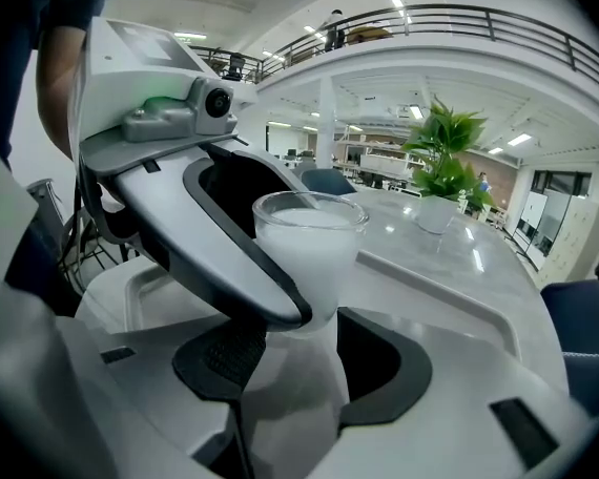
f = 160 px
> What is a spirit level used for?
Checking whether a surface is level
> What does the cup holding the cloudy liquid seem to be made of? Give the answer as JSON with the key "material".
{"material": "clear glass or plastic"}
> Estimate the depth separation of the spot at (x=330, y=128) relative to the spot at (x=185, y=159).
About 239.3 cm.
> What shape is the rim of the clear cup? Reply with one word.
Round
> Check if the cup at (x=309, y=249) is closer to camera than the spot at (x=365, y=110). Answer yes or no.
Yes.
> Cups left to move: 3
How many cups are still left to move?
There are 3 cups left to move.
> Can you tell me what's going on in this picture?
Grey and black grippers are positioned around a clear cup of whitish liquid at a table with a green potted plant, in a bright indoor space with a railed upper level.
